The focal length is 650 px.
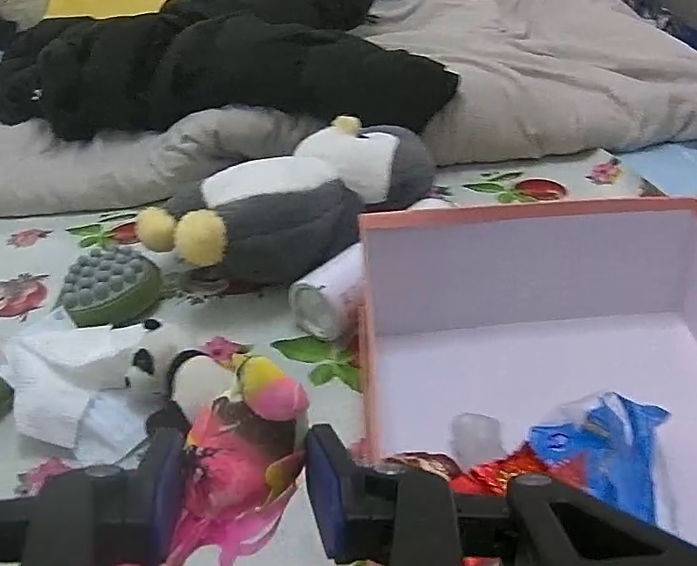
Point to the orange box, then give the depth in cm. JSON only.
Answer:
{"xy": [519, 214], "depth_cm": 52.7}

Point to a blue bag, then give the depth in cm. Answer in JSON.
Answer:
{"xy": [613, 439], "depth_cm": 39.4}

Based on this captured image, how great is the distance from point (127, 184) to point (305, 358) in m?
0.393

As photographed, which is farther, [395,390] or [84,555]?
[395,390]

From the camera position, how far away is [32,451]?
0.473 meters

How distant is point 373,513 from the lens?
0.099 m

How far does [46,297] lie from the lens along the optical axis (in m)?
0.654

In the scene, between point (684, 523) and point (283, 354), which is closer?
point (684, 523)

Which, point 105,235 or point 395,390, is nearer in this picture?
point 395,390

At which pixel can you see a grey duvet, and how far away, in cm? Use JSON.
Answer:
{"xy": [562, 78], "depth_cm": 94.2}

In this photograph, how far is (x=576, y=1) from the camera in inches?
49.36

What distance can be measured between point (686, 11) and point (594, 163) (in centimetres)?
144.0

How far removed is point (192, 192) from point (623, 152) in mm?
616

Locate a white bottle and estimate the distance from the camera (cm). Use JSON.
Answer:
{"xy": [328, 293], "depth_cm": 55.6}

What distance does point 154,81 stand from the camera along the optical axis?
850mm

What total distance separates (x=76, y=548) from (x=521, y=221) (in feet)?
1.633

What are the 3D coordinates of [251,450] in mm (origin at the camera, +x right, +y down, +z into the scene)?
(-20, 36, 136)

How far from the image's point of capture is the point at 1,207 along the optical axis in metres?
0.813

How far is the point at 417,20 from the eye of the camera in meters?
1.179

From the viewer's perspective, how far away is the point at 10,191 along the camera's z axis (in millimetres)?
812

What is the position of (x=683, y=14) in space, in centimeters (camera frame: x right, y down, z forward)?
(114.5, -87.0, 183.4)
